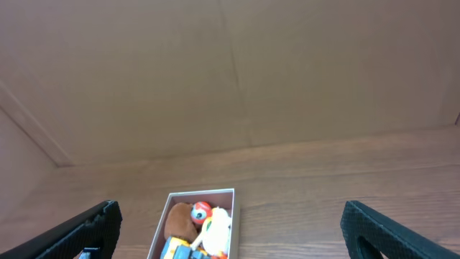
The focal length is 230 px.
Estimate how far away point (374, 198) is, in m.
0.613
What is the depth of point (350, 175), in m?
0.689
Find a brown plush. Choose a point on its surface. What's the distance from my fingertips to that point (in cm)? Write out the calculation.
Where the fingertips would meet: pixel (227, 214), depth ≈ 9.5 cm
Brown plush: pixel (180, 226), depth ≈ 59.2 cm
Ahead = object depth - fingertip depth = 59.2 - 9.5 = 49.7 cm
Right of the fingertips ≈ -12.2 cm
Down from the fingertips ≈ 21.5 cm
Straight-line distance = √(ahead² + right² + down²) = √(49.7² + (-12.2)² + 21.5²) = 55.5 cm
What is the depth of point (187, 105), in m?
0.804
